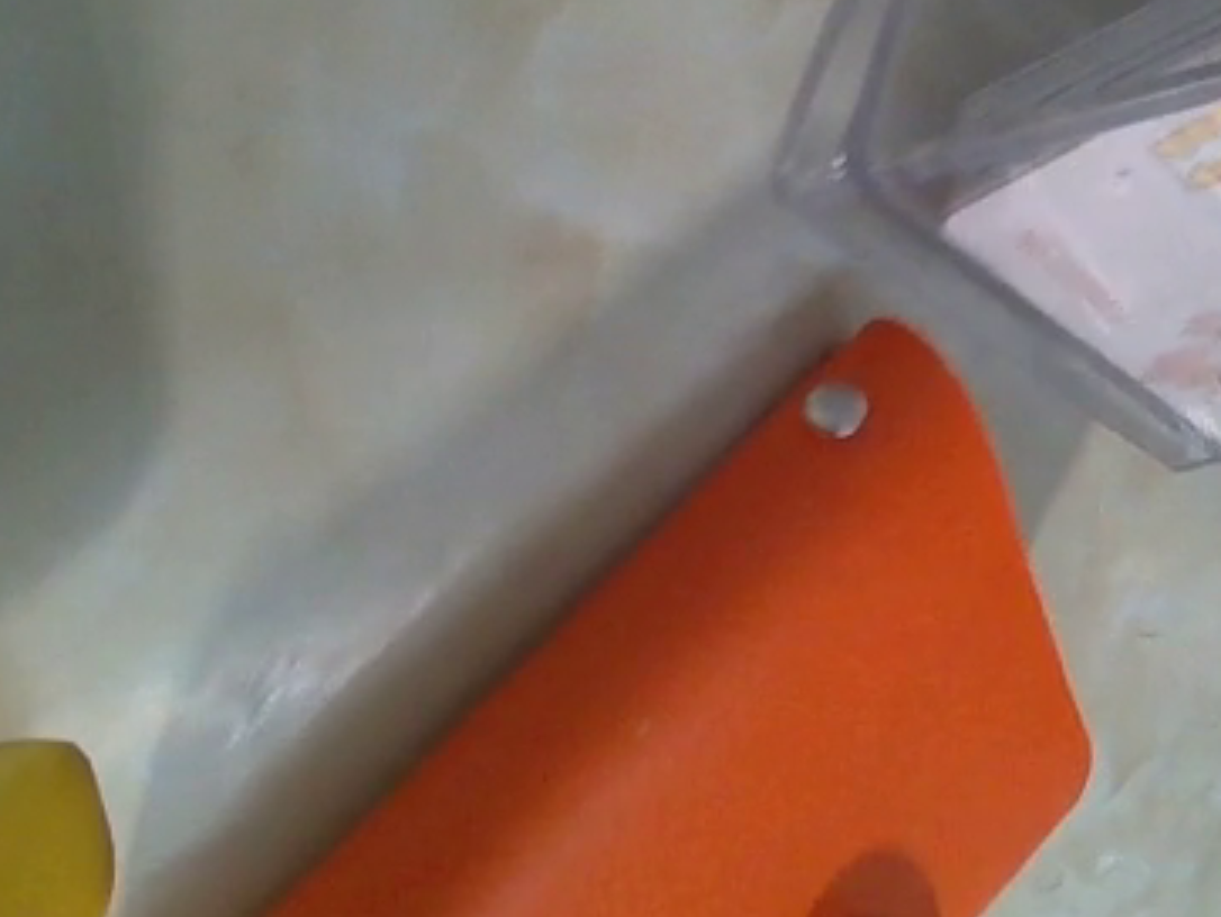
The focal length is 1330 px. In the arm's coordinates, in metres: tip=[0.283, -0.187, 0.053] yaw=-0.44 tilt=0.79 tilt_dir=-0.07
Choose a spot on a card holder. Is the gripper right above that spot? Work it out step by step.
Card holder: at (652, 831)
Spot straight below the gripper: (413, 644)
Error right in the image ≈ 0.015 m
Error up in the image ≈ -0.017 m
Image right, in the arm's axes = (cos(yaw), sin(yaw)) = (cos(-0.44), sin(-0.44)) = (0.905, -0.426)
Image up, in the arm's axes = (-sin(yaw), cos(yaw)) = (0.426, 0.905)
Move = error right × image right + error up × image up = 0.015 × (0.905, -0.426) + (-0.017) × (0.426, 0.905) = (0.006, -0.022) m
Goal = tip + move = (0.283, -0.187) + (0.006, -0.022) = (0.289, -0.209) m
Length of the move = √(0.006² + (-0.022)²) = 0.023 m
Lined up (within 0.02 m)? 0.023 ≥ 0.02, so no
